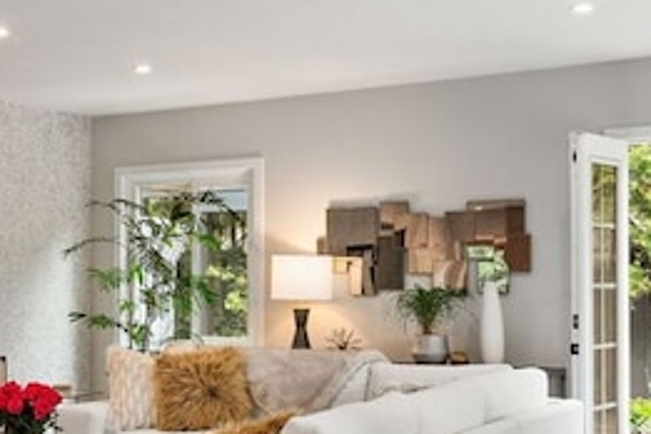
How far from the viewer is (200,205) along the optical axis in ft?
25.5

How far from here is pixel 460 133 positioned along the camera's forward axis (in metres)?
6.82

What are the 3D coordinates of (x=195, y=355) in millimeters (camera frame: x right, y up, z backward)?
(-686, -736, -5718)

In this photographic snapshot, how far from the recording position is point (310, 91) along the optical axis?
23.5ft

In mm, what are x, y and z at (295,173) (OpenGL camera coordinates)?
(-208, 287, -7315)

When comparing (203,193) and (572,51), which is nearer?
(572,51)

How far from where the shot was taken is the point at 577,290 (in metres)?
6.05

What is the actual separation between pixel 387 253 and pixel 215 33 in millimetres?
2097

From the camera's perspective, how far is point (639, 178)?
10.7 meters

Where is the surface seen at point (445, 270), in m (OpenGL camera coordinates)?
(0.71, -0.33, -6.78)

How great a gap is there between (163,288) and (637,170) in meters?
4.97

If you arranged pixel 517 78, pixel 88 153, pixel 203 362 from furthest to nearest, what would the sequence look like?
pixel 88 153 → pixel 517 78 → pixel 203 362

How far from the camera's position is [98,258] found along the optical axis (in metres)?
7.99

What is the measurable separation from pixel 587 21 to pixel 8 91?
3.51 m

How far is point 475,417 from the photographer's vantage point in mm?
4449

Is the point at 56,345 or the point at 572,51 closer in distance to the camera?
the point at 572,51

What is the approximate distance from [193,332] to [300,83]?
80.8 inches

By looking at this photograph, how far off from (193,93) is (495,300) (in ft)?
7.73

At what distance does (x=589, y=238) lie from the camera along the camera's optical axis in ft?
20.0

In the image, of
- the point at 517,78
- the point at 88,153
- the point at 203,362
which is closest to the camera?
the point at 203,362

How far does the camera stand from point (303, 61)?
243 inches

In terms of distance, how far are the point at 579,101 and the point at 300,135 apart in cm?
176

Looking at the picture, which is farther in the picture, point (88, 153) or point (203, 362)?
point (88, 153)
